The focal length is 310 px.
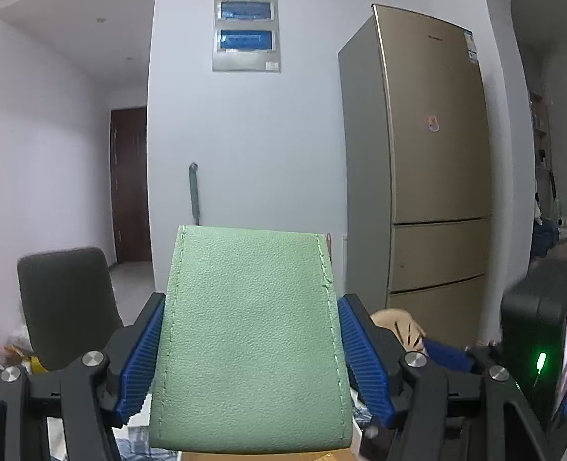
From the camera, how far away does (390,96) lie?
3.069ft

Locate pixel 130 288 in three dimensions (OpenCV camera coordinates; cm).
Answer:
(-167.3, 65.0, 302.6)

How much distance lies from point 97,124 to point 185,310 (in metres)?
4.004

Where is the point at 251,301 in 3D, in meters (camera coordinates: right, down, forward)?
(-0.012, 0.027, 0.115)

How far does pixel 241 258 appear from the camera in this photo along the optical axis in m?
0.128

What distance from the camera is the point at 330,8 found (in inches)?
52.13

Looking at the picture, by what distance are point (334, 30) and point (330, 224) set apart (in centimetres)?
102.8

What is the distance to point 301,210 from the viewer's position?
1458mm

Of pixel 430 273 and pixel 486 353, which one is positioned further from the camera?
pixel 430 273

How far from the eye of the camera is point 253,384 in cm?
9.3

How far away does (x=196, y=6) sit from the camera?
3.947 ft

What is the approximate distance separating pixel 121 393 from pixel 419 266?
3.722ft

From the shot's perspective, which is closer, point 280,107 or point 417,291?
point 417,291

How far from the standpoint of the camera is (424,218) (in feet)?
3.361

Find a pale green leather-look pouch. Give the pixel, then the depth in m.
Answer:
(249, 341), 0.104 m

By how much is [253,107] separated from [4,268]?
6.516 ft

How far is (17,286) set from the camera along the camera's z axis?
5.221 feet

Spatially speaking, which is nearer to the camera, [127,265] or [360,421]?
[360,421]
